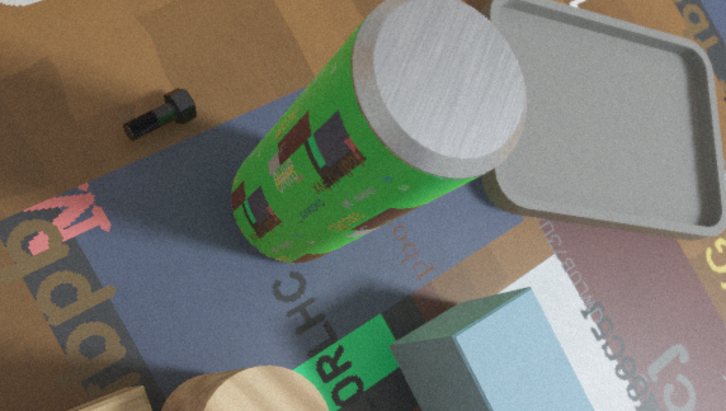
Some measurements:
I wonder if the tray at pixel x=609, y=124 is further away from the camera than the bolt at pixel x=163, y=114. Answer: yes
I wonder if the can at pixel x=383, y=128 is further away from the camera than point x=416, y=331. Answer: no
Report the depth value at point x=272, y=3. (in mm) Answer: around 324mm
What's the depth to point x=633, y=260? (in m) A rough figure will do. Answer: around 0.38m
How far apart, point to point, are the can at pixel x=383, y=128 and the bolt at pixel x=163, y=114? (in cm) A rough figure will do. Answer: around 14cm
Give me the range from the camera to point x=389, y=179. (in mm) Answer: around 189mm
